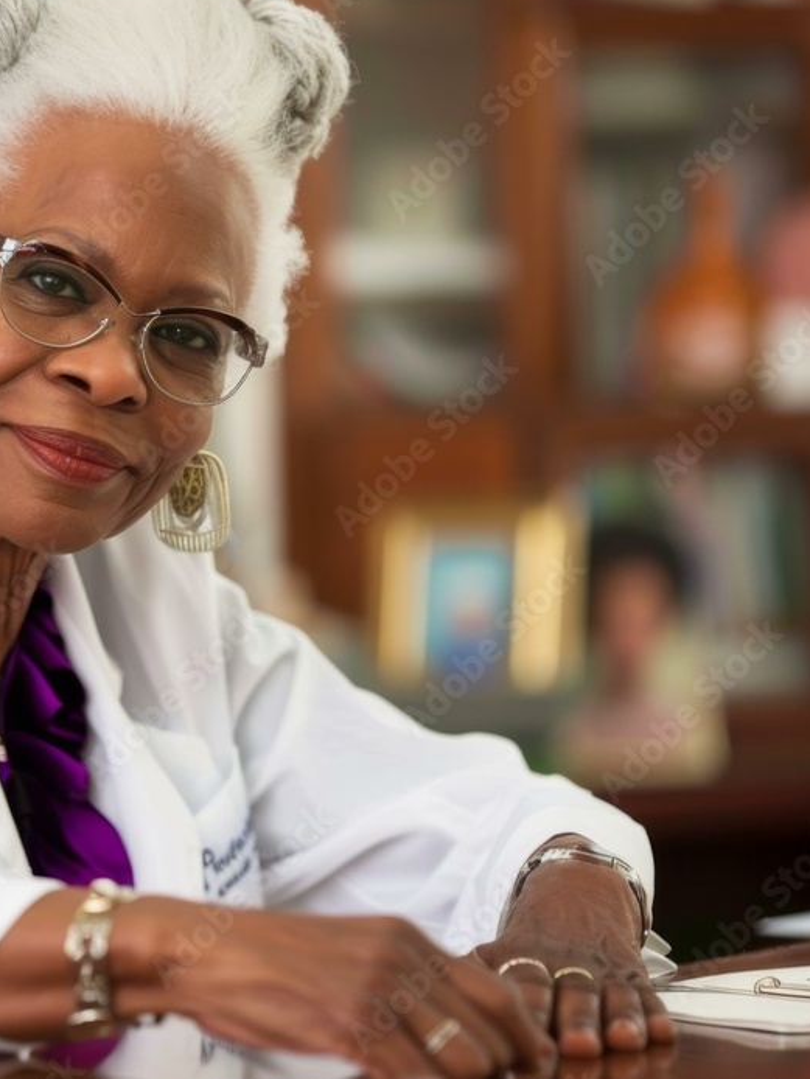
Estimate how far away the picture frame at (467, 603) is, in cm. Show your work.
Edges: (373, 594), (584, 594)
Physical size ≈ 15.2 cm
Size in pixels = 584 − 373 = 211 px
Focal length ≈ 3940 px
Depth = focal length × physical size ÷ size in pixels = 3940 × 15.2 ÷ 211 = 283.8 cm
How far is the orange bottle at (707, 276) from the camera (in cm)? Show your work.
Edges: (709, 172), (708, 398)
Physical size ≈ 17.0 cm
Size in pixels = √((709 − 708)² + (398 − 172)²) = 226 px
Depth = focal length × physical size ÷ size in pixels = 3940 × 17.0 ÷ 226 = 296.4 cm
